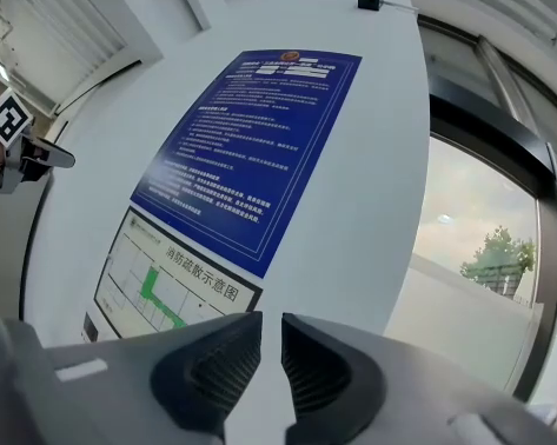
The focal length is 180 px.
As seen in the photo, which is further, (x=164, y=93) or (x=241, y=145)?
(x=164, y=93)

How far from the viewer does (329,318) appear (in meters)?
0.169

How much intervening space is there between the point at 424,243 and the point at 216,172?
598mm

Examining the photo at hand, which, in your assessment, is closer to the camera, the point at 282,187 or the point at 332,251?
the point at 332,251

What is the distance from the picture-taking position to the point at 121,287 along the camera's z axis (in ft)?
0.763

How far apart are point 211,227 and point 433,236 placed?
2.061ft

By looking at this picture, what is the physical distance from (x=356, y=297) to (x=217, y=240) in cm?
17.5

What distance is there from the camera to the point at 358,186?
0.202m

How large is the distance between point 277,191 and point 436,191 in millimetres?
622

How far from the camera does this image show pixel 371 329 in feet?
0.521

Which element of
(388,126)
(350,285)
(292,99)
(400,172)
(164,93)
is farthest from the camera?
(164,93)

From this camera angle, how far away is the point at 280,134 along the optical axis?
0.796 ft

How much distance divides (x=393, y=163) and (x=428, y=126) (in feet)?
0.359

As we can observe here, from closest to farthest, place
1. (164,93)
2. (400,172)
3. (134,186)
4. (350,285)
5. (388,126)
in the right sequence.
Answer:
1. (350,285)
2. (400,172)
3. (388,126)
4. (134,186)
5. (164,93)

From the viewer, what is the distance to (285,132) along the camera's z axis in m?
0.242

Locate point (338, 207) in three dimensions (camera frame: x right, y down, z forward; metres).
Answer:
(0.069, -0.017, 0.200)

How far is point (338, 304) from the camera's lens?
0.563ft

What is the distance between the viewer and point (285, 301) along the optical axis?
0.598 feet

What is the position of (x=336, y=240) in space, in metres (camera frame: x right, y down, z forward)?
(0.064, 0.020, 0.190)

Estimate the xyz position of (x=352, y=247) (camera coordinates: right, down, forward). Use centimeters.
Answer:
(8.1, 2.7, 18.5)

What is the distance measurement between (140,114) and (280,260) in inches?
23.09

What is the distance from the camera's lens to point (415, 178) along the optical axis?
0.631ft

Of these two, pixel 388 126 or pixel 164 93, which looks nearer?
pixel 388 126
